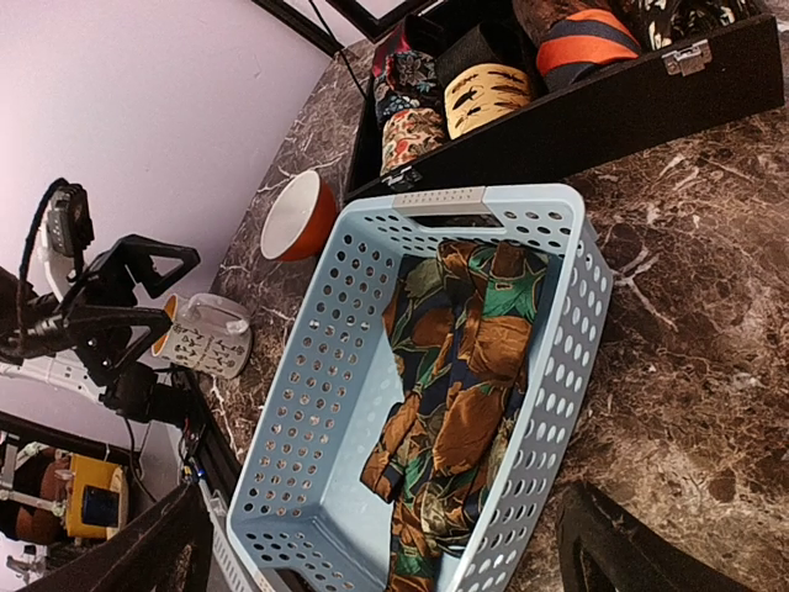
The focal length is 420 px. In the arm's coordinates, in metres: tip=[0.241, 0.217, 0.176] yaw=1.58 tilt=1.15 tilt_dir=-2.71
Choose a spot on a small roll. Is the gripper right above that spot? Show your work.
Small roll: pixel (488, 91)
Where the gripper would land: (590, 498)
Error right in the picture ≈ 0.018 m (measured parallel to the ground, though from here the point appears left of the landing spot)
Error up in the picture ≈ 0.264 m
Picture right, in the arm's axes = (cos(yaw), sin(yaw)) = (cos(1.58), sin(1.58)) = (-0.009, 1.000)
Picture up, in the arm's axes = (-sin(yaw), cos(yaw)) = (-1.000, -0.009)
Move = error right × picture right + error up × picture up = 0.018 × (-0.009, 1.000) + 0.264 × (-1.000, -0.009) = (-0.264, 0.016) m
New position = tip + move = (0.241, 0.217) + (-0.264, 0.016) = (-0.023, 0.233) m
Distance to move = √((-0.264)² + 0.016²) = 0.264 m
Lined up (within 0.02 m)? 0.264 ≥ 0.02, so no
